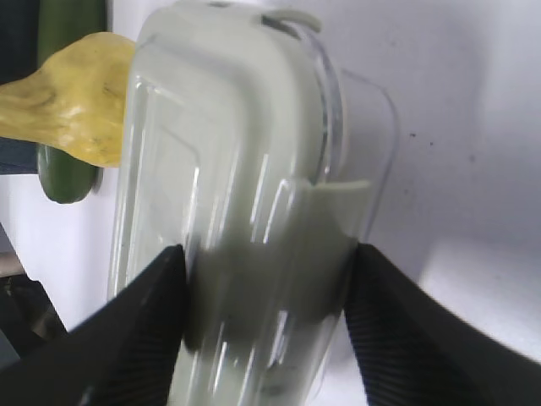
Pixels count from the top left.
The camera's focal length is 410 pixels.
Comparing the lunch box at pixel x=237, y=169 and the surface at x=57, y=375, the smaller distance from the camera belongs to the surface at x=57, y=375.
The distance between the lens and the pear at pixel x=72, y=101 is 202 millimetres.
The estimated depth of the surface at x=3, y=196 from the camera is 613 millimetres.
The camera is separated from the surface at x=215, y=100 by 100 millimetres.
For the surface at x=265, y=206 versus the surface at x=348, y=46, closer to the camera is the surface at x=265, y=206.
